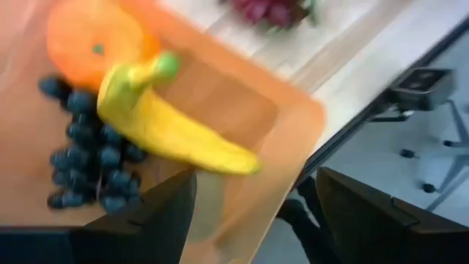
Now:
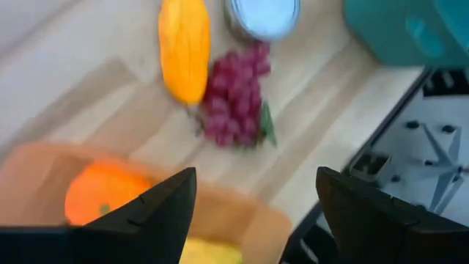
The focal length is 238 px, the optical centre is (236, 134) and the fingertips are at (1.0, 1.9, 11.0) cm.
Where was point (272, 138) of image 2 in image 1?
[314, 19]
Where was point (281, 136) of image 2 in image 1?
[324, 22]
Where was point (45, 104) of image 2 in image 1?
out of view
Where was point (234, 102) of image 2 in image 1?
out of view
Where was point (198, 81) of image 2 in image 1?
out of view
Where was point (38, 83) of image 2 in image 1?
out of view
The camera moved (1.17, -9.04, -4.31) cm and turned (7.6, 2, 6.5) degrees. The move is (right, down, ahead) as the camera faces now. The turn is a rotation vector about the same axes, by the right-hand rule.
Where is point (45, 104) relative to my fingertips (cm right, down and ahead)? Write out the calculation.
In image 1: out of view, so can't triangulate
Estimated depth: about 22.4 cm
Right of the camera: about -18.2 cm
Down from the camera: about -2.9 cm
From the fingertips = (right, down, depth) - fingertips = (-18.2, -2.9, 22.4) - (1.0, 1.9, 11.0) = (-19.2, -4.8, 11.4) cm
Between the fingers? no
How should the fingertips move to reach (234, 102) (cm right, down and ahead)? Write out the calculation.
In image 1: out of view, so can't triangulate
Estimated depth: about 24.5 cm
Right of the camera = (x - centre x) * depth / focal length = (234 - 236) * 24.5 / 238 = -0.2 cm
Down from the camera = (y - centre y) * depth / focal length = (102 - 134) * 24.5 / 238 = -3.3 cm
From the fingertips = (right, down, depth) - fingertips = (-0.2, -3.3, 24.5) - (1.0, 1.9, 11.0) = (-1.2, -5.2, 13.5) cm
Between the fingers? no
